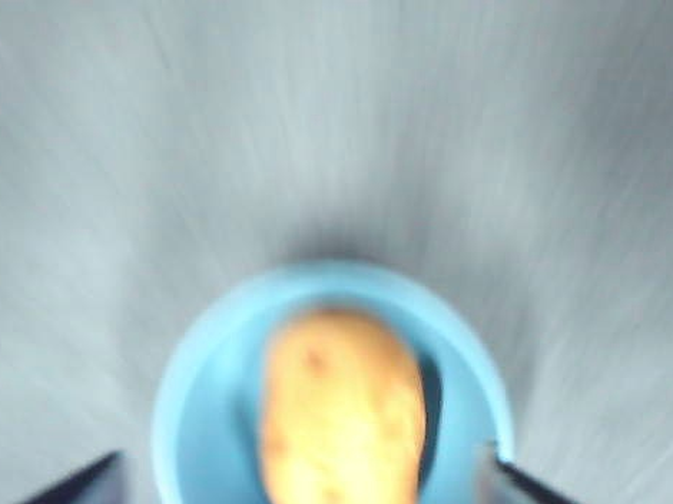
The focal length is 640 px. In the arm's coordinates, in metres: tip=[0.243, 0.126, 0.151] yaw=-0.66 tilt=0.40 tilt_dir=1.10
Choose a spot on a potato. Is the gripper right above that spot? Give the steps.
Potato: at (342, 433)
Where the gripper would land: (328, 422)
Gap right in the picture ~ 0.005 m
Gap up in the picture ~ -0.004 m
Picture right, in the arm's axes = (cos(yaw), sin(yaw)) = (cos(-0.66), sin(-0.66)) = (0.790, -0.613)
Picture up, in the arm's axes = (-sin(yaw), cos(yaw)) = (0.613, 0.790)
Move = gap right * picture right + gap up * picture up = 0.005 * (0.790, -0.613) + (-0.004) * (0.613, 0.790) = (0.001, -0.006) m
Goal = tip + move = (0.243, 0.126) + (0.001, -0.006) = (0.244, 0.120) m
Distance to move = sqrt(0.001**2 + (-0.006)**2) = 0.006 m
Lined up (within 0.02 m)? 0.006 < 0.02, so yes
